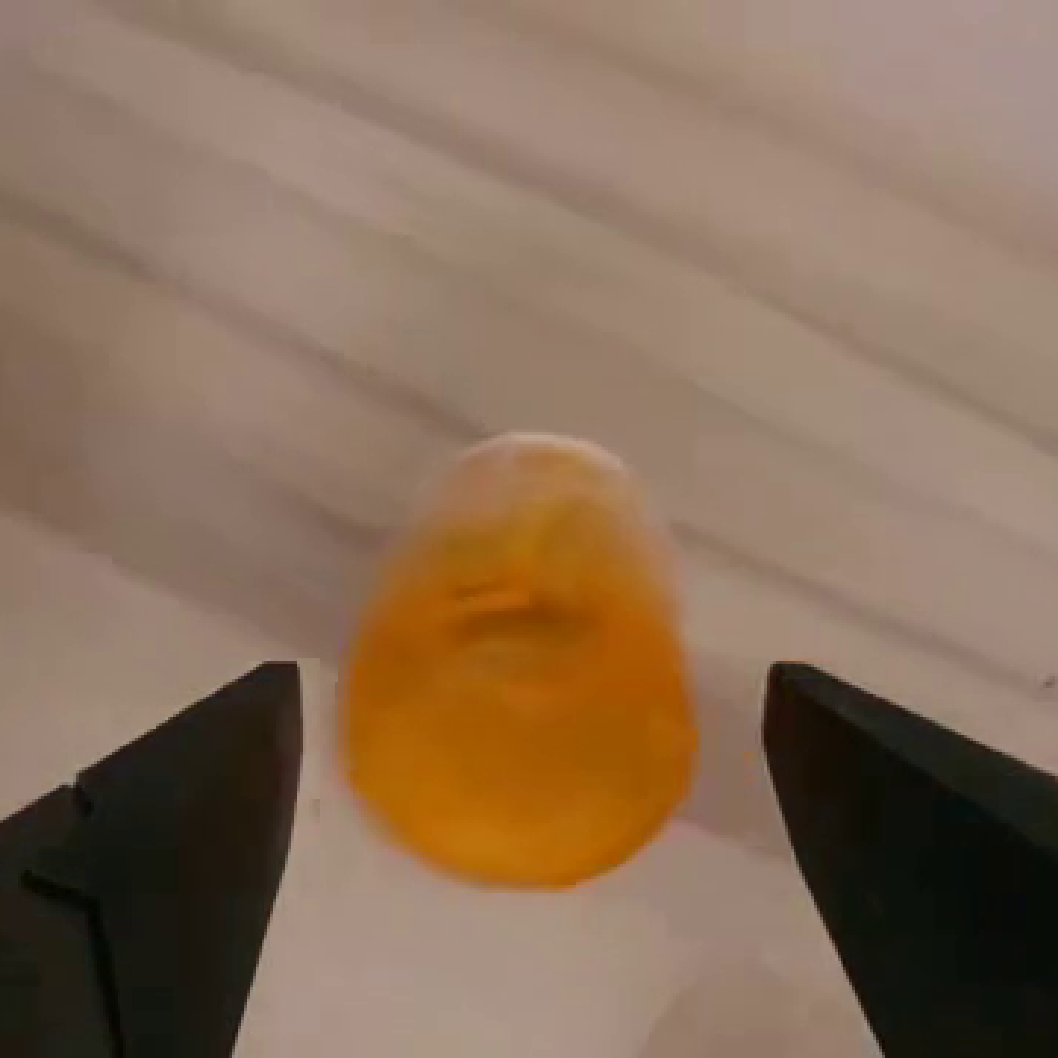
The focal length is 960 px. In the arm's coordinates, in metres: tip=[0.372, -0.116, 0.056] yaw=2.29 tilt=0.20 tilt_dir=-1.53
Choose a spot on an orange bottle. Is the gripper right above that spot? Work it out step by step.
Orange bottle: pixel (515, 659)
Where the gripper would land: (545, 699)
Gap right in the image ~ -0.003 m
Gap up in the image ~ 0.009 m
Image right, in the arm's axes = (cos(yaw), sin(yaw)) = (cos(2.29), sin(2.29)) = (-0.659, 0.752)
Image up, in the arm's axes = (-sin(yaw), cos(yaw)) = (-0.752, -0.659)
Move = gap right * image right + gap up * image up = -0.003 * (-0.659, 0.752) + 0.009 * (-0.752, -0.659) = (-0.005, -0.008) m
New position = tip + move = (0.372, -0.116) + (-0.005, -0.008) = (0.367, -0.124) m
Length of the move = sqrt((-0.005)**2 + (-0.008)**2) = 0.009 m
Lined up (within 0.02 m)? 0.009 < 0.02, so yes
